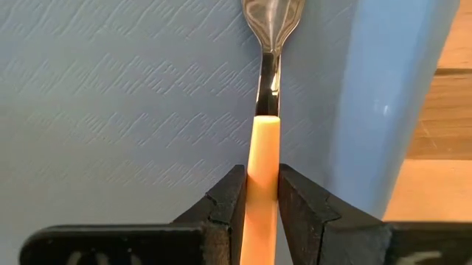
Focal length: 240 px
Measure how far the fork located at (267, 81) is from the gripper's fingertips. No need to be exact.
4 cm
